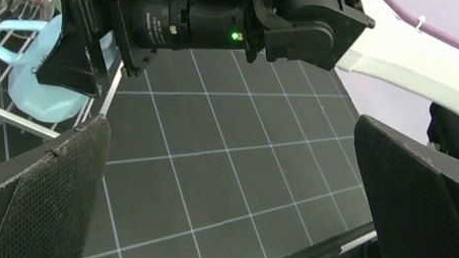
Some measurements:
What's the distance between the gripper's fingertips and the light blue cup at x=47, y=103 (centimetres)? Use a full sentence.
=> The gap between the jaw tips and the light blue cup is about 32.0 cm.
